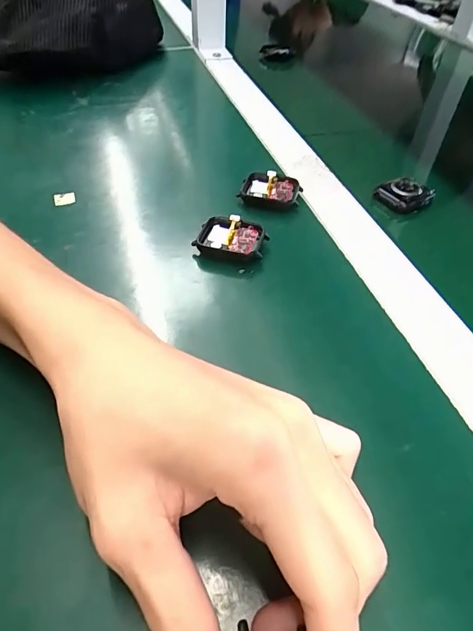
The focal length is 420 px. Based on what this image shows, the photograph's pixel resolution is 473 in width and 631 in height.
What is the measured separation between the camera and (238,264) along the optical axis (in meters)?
0.28

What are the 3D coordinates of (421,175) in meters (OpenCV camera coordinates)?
(0.368, -0.278, 0.833)

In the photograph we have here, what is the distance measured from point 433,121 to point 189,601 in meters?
0.86

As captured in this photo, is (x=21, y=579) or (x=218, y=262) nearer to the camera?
(x=21, y=579)

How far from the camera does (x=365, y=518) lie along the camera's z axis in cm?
14.3

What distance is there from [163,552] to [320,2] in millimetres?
2212

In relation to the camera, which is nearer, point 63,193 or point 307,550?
point 307,550

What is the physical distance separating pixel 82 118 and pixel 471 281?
1223 mm

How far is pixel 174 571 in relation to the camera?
5.13 inches

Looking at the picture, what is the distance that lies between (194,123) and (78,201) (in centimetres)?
21.0

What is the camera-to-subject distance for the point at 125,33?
0.55 m

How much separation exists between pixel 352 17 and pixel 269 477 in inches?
83.23

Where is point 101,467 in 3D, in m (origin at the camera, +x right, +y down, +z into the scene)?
(-0.045, 0.051, 0.139)

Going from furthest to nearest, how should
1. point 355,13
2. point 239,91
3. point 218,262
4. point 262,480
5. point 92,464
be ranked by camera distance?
1. point 355,13
2. point 239,91
3. point 218,262
4. point 92,464
5. point 262,480

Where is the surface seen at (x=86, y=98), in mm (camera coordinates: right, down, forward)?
(-168, -244, 469)

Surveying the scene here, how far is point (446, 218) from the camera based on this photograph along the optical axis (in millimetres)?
1220

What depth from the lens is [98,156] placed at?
38.2cm

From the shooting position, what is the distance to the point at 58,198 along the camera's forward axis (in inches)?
13.14

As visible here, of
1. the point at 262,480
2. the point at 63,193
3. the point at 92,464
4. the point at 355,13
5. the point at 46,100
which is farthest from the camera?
the point at 355,13

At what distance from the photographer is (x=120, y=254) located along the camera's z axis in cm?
28.7

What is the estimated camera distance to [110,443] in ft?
0.46

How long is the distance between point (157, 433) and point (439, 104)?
2.723 feet

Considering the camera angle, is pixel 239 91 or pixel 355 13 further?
pixel 355 13
